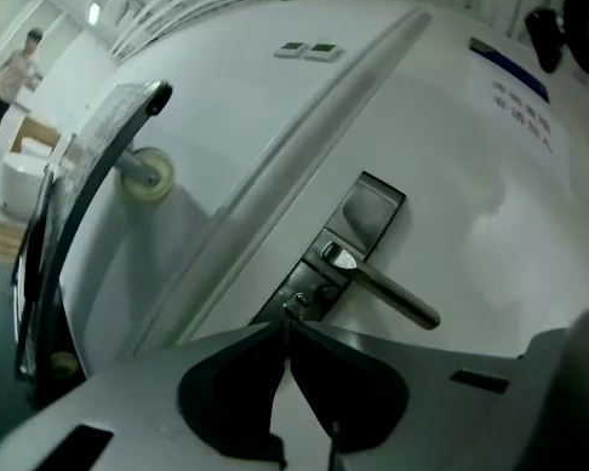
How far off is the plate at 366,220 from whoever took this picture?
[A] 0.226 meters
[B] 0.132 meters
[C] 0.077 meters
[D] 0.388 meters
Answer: A
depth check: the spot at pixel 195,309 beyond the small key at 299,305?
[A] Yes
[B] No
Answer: A
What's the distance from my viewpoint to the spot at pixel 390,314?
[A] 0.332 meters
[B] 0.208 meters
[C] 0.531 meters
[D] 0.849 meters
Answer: B
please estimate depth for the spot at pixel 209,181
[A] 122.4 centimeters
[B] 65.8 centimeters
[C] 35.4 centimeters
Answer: C
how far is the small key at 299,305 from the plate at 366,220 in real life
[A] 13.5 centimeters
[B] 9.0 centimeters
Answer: A
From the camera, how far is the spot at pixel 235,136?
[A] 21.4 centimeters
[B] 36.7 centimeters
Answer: B
